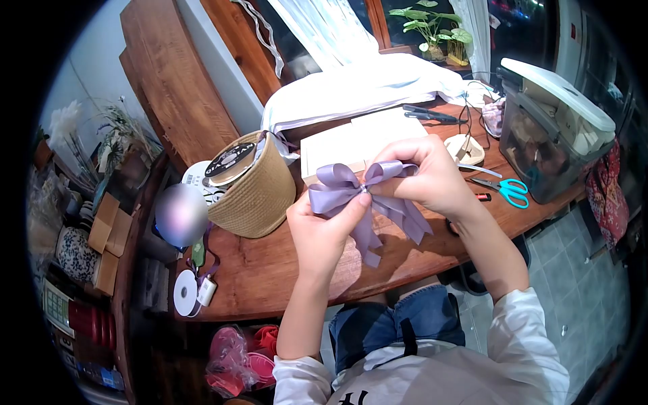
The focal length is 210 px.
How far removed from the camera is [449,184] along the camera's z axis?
0.180m

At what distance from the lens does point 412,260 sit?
41.4 cm

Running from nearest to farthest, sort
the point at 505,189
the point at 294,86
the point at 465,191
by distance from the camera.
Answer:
the point at 465,191, the point at 505,189, the point at 294,86

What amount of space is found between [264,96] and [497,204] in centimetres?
84.3

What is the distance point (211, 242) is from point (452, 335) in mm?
842

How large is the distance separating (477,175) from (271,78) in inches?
29.36

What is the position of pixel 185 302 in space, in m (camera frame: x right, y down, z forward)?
(-0.535, 0.303, 0.505)

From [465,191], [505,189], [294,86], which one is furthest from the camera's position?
[294,86]

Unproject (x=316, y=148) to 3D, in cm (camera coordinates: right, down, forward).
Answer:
(-8.4, -20.9, 64.9)

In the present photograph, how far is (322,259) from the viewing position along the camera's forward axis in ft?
0.699

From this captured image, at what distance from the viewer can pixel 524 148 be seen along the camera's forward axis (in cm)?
35.9

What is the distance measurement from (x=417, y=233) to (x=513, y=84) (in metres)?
0.444

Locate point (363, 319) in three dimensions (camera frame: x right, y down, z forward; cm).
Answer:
(6.6, 33.2, 58.7)

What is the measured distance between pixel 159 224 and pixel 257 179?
829mm

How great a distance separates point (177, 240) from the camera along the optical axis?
2.282 ft

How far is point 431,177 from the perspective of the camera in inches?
7.10

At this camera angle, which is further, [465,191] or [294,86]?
[294,86]

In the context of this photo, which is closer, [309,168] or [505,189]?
[505,189]

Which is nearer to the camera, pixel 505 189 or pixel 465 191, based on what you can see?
pixel 465 191

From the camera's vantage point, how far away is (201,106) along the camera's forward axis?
0.470 metres

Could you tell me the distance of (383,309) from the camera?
2.000 feet

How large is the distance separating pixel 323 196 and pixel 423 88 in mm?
621

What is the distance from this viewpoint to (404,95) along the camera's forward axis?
59.3cm
